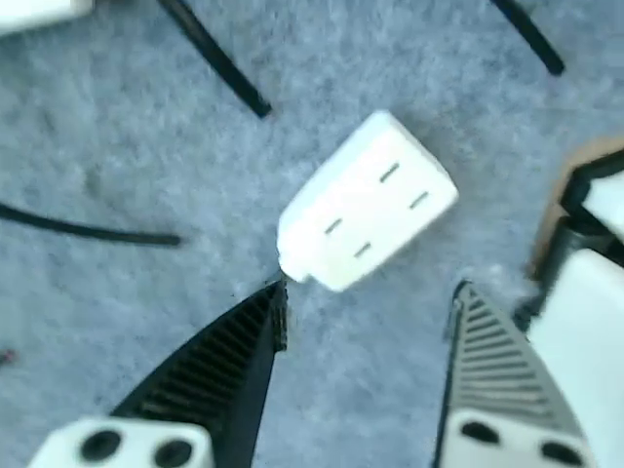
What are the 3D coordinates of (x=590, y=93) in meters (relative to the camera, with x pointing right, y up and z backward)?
(0.083, 0.042, -0.131)

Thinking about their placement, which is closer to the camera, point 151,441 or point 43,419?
point 151,441

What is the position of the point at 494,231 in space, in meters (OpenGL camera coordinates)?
(0.062, 0.001, -0.150)

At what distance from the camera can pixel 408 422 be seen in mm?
189

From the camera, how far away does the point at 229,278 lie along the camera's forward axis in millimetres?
156

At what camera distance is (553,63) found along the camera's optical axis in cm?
12.7

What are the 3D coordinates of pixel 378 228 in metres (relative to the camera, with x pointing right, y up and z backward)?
(0.020, 0.002, -0.127)

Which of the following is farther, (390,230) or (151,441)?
(390,230)

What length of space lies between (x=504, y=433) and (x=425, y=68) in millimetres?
96

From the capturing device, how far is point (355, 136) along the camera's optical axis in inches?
5.05

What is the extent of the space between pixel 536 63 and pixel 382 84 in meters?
0.044

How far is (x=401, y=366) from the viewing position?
6.89 inches

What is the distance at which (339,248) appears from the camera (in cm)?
13.0

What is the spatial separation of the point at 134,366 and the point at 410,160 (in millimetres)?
132

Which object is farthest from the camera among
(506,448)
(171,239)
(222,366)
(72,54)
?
(171,239)

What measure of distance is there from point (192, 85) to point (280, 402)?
0.128 metres

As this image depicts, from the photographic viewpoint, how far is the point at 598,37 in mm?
124

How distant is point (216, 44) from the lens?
11.7cm

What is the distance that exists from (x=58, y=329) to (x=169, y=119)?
0.306 ft

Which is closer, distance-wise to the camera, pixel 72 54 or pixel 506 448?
pixel 506 448

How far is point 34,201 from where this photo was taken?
0.465 feet

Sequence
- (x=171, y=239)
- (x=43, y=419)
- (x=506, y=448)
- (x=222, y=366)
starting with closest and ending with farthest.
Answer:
(x=506, y=448), (x=222, y=366), (x=171, y=239), (x=43, y=419)
